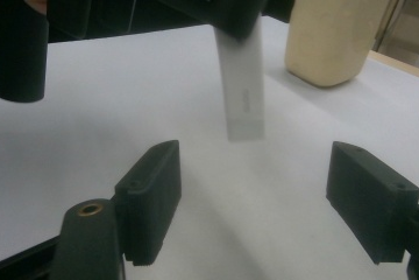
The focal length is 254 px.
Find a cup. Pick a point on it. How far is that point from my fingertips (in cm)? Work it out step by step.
Where the fingertips would meet: pixel (252, 155), depth ~ 11.2 cm
Cup: pixel (328, 40), depth ~ 27.6 cm
Forward = object depth - fingertip depth = 27.6 - 11.2 = 16.4 cm
Right of the fingertips ~ 9.7 cm
Down from the fingertips ~ -11.6 cm
Total distance = sqrt(forward**2 + right**2 + down**2) = sqrt(16.4**2 + 9.7**2 + (-11.6)**2) = 22.3 cm
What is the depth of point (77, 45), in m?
0.382
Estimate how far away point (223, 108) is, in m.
0.272
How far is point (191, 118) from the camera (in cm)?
25.7
